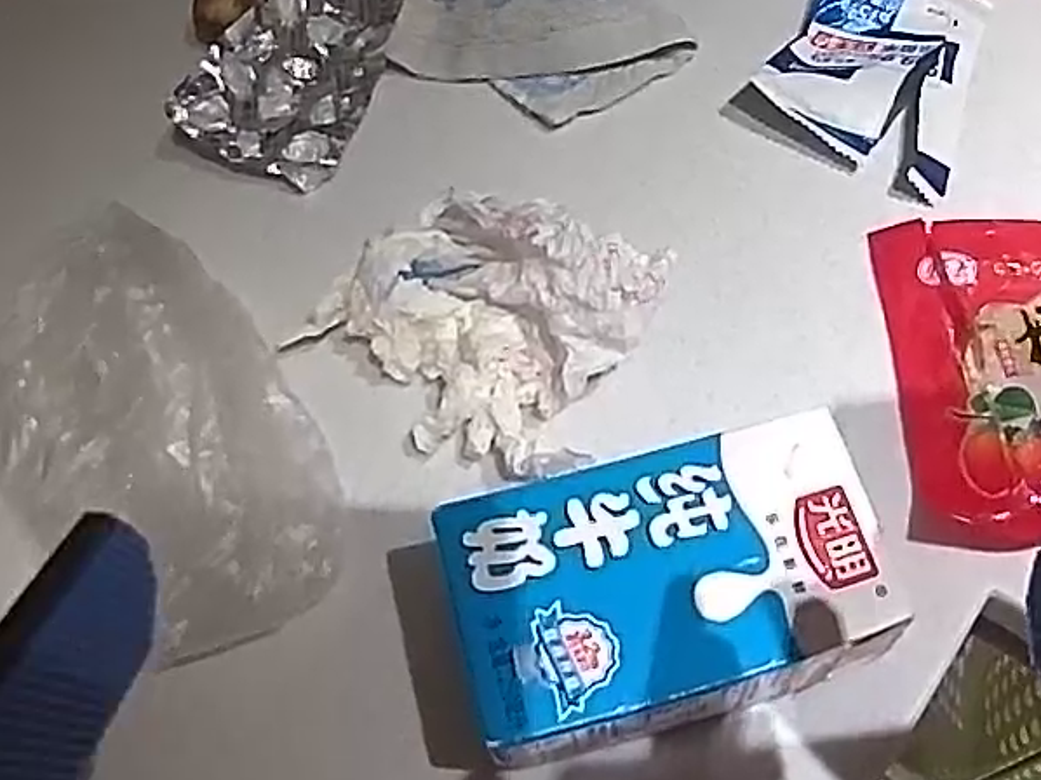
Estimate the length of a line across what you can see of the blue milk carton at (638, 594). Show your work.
Actual size ≈ 10.6 cm
Opposite edges: (454, 643), (877, 532)
Apparent size = √((877 - 454)² + (643 - 532)²) = 437 px
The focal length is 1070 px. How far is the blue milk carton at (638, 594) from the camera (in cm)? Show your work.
Distance = focal length × actual size / apparent size = 1070 × 10.6 / 437 = 26.0 cm
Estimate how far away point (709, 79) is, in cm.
40.5
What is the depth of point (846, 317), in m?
0.340
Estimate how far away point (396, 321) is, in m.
0.318
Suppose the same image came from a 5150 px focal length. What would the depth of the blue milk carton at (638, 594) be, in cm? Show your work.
Distance = focal length × actual size / apparent size = 5150 × 10.6 / 437 = 124.9 cm
